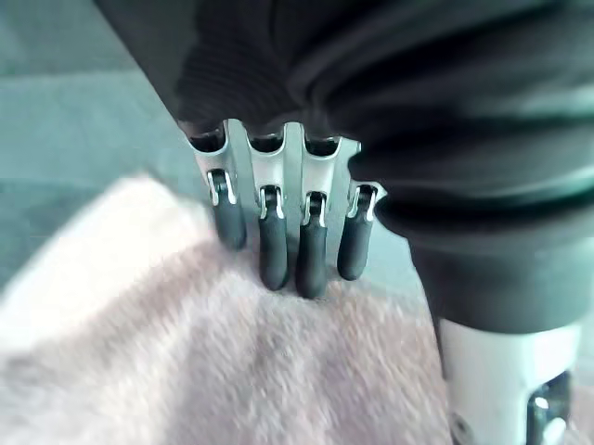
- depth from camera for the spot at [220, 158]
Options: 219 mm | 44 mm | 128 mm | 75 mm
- 128 mm
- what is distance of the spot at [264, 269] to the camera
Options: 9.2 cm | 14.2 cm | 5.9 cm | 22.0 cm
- 14.2 cm
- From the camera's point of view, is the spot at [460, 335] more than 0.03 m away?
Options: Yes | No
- Yes
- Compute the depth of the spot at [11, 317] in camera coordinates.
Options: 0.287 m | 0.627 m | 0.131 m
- 0.131 m
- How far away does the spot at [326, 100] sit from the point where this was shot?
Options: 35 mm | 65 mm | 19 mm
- 65 mm
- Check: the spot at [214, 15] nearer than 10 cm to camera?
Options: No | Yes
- Yes
